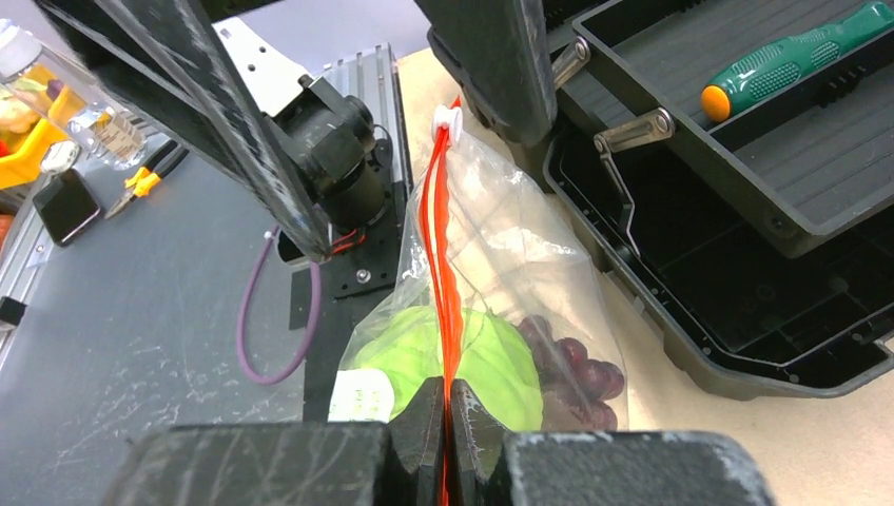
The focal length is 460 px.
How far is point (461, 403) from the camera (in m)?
0.110
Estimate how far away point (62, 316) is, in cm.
53.9
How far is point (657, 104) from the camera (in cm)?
20.2
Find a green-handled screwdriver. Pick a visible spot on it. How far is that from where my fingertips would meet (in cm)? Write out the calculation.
Where the fingertips would meet: at (447, 372), depth ≈ 14.6 cm
Green-handled screwdriver: at (790, 63), depth ≈ 18.9 cm
Forward = object depth - fingertip depth = 18.9 - 14.6 = 4.3 cm
Right of the fingertips ≈ 14.2 cm
Down from the fingertips ≈ -11.8 cm
Straight-line distance = √(forward² + right² + down²) = √(4.3² + 14.2² + (-11.8)²) = 19.0 cm
